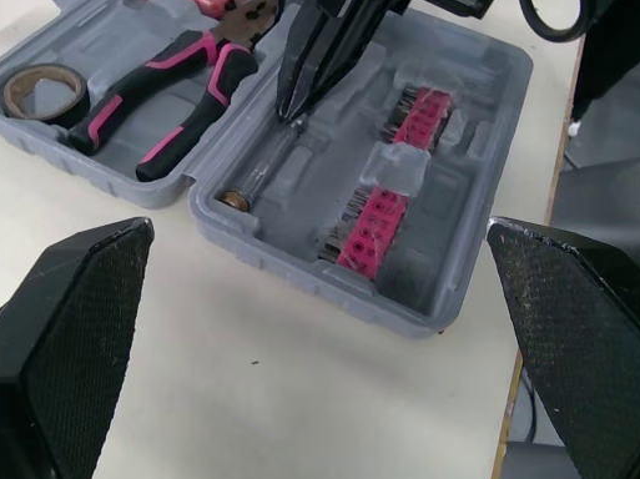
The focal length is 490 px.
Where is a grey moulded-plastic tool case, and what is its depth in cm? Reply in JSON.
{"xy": [106, 29], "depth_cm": 28.4}
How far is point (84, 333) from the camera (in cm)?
6.9
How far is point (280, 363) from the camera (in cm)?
18.8
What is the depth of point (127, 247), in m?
0.087
